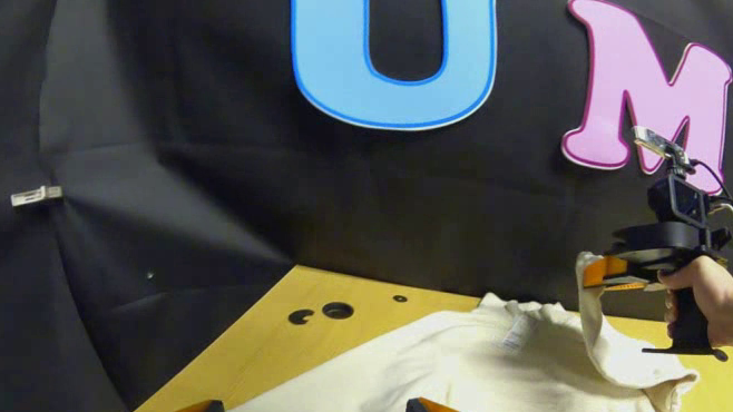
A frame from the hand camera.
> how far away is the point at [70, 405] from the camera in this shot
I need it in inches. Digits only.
16.5
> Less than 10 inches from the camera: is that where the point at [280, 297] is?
nope
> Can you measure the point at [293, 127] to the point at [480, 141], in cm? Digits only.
29.3
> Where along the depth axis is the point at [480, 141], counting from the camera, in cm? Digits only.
50.7
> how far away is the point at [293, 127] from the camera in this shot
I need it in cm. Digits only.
56.0
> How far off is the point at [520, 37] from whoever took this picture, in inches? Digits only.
16.6
